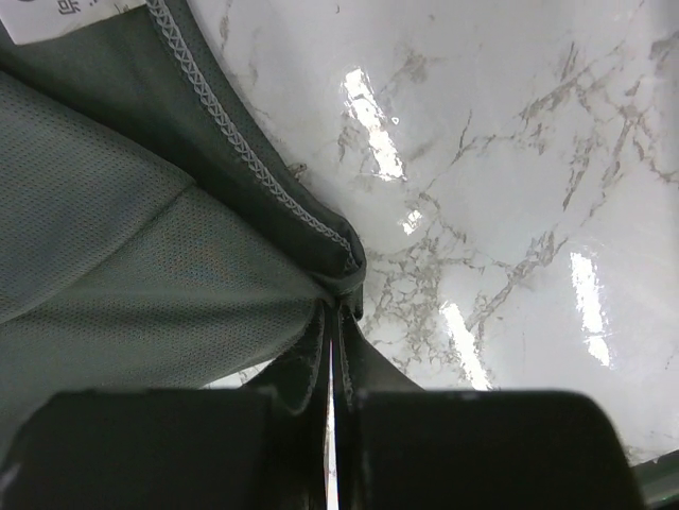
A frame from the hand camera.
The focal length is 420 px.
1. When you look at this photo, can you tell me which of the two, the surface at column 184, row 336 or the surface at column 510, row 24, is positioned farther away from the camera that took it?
The surface at column 184, row 336
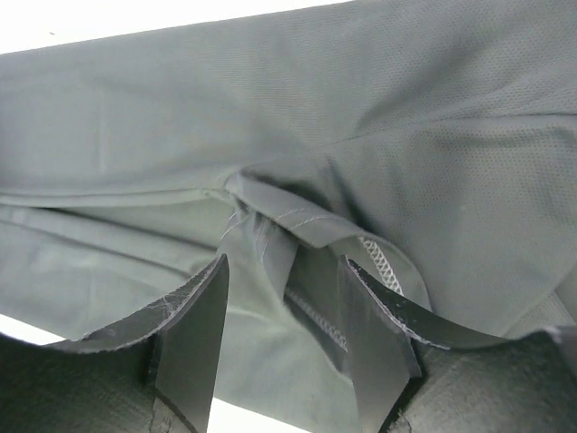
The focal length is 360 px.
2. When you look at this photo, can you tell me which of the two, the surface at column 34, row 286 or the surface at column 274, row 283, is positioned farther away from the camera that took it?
The surface at column 34, row 286
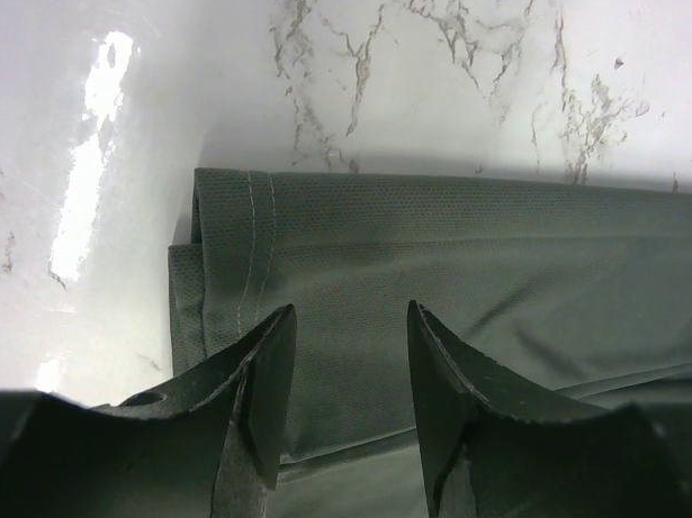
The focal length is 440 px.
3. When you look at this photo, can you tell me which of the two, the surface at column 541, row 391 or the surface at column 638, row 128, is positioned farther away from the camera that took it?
The surface at column 638, row 128
